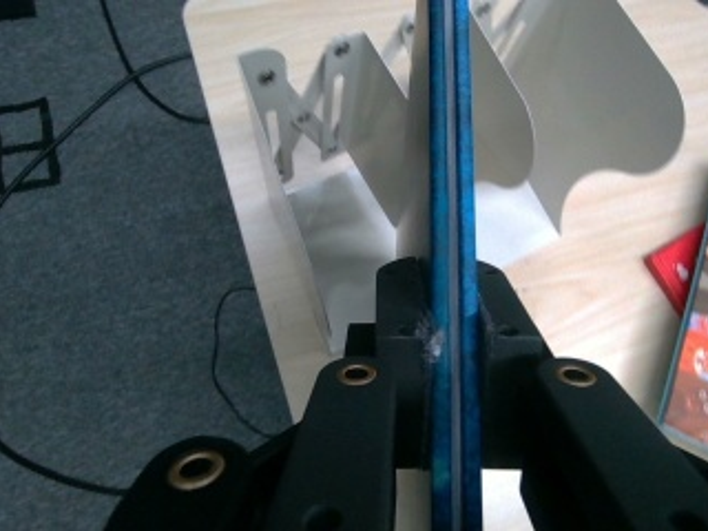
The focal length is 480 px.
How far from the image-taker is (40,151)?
1076 mm

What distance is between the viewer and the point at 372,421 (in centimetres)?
6.3

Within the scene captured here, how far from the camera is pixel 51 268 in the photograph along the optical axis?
1.015m

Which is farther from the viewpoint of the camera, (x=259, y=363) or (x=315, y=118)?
(x=259, y=363)

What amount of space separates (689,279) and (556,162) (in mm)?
166

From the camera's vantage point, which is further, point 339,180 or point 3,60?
point 3,60

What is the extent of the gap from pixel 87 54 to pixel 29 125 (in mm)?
208

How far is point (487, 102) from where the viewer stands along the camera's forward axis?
29.1cm

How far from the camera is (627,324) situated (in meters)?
0.394

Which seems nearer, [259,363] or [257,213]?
[257,213]

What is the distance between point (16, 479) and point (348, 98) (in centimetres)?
99.0

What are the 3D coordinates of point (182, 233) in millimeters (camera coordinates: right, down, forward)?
(-362, -68, 1055)

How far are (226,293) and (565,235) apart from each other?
0.770m

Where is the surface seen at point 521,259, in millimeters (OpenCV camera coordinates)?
(143, -5, 401)

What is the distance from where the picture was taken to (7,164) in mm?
1063

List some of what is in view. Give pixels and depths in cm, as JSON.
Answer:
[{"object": "white rack", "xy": [498, 133], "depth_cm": 29.4}]

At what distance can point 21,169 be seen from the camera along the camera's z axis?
106.2 centimetres

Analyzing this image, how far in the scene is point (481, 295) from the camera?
88 mm
